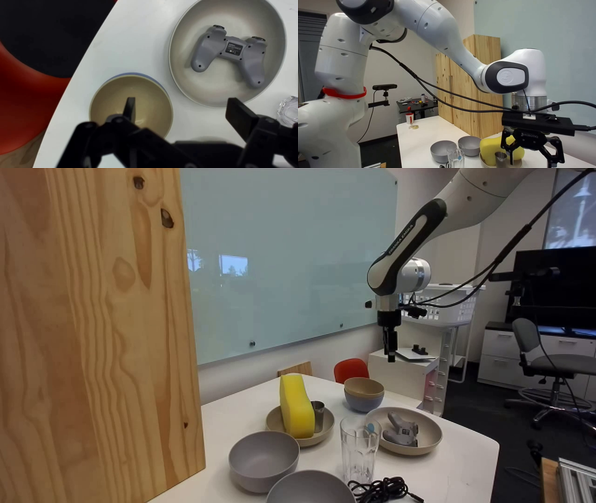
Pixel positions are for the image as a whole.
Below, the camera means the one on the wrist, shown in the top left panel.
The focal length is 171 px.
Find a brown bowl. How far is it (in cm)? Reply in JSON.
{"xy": [151, 100], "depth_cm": 36.0}
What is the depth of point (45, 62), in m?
0.709
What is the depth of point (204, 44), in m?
0.323
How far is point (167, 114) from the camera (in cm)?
31.7
